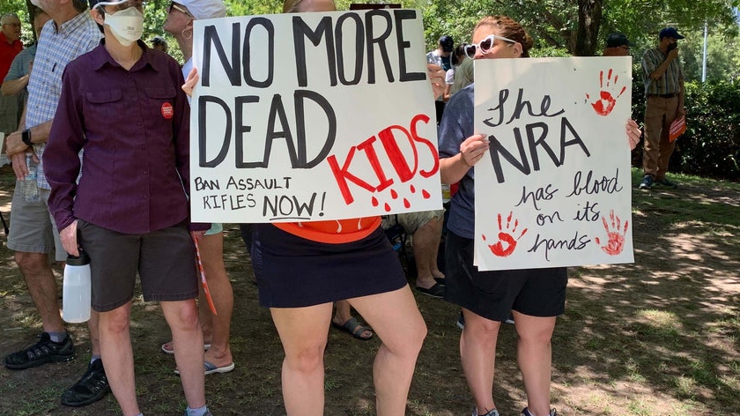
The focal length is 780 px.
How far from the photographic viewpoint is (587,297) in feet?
19.2

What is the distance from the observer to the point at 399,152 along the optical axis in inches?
104

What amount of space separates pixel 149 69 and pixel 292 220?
3.25 feet

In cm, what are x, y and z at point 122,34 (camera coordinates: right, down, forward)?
(-94, -66, 296)

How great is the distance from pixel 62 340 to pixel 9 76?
2.05 meters

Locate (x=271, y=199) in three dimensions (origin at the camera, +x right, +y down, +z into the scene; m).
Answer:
(-0.33, -0.03, 2.59)

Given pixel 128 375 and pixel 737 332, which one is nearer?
pixel 128 375

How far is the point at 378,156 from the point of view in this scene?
2640 mm

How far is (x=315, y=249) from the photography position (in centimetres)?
267

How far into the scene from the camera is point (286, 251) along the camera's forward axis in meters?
2.68

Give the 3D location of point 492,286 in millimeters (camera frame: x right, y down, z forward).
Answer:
(492, 319, 3179)

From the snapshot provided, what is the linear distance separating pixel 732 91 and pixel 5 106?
418 inches

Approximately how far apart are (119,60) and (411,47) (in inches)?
46.2

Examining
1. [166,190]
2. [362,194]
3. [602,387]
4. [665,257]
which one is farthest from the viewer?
[665,257]

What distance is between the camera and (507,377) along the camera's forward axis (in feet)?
13.9

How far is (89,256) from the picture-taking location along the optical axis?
306 centimetres

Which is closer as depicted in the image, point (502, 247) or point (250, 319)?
point (502, 247)

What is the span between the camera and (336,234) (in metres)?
2.68

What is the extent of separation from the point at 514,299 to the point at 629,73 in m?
1.00

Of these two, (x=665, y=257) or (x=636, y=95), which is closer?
(x=665, y=257)

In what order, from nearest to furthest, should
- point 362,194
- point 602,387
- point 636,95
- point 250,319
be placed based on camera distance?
point 362,194 < point 602,387 < point 250,319 < point 636,95

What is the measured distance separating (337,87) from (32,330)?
9.97 feet

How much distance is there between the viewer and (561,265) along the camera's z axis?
310 cm
